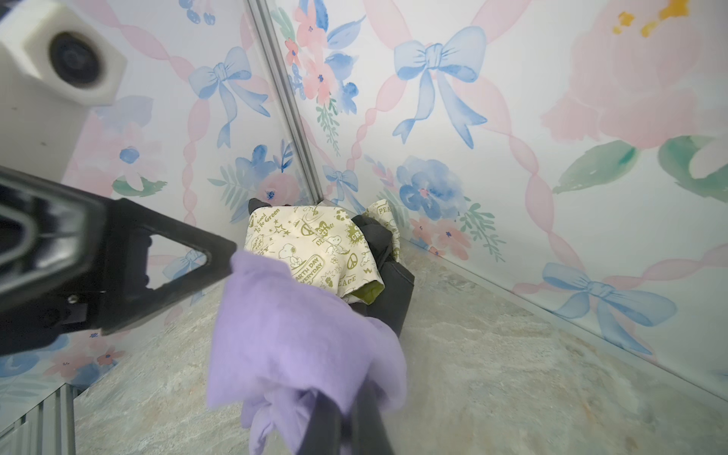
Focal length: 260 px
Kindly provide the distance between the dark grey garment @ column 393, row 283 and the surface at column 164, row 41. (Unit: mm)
Estimated: 591 millimeters.
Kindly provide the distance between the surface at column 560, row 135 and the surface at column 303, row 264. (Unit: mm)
Estimated: 433 millimeters.
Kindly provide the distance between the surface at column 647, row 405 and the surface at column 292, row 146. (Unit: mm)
Estimated: 822 millimeters.
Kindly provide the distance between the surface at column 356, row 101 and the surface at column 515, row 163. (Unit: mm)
Estimated: 315 millimeters.
